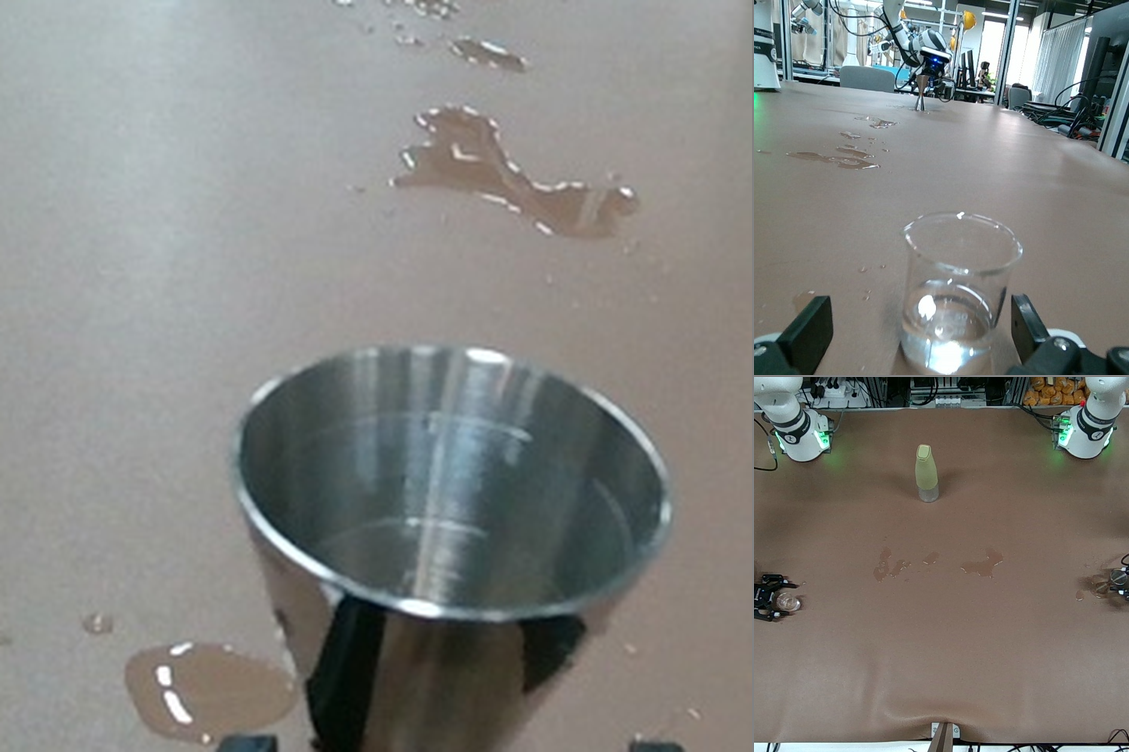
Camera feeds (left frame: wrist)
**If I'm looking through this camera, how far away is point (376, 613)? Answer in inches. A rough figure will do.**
4 inches

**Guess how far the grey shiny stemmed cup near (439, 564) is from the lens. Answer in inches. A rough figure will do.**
6 inches

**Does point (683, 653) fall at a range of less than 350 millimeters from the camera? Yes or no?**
yes

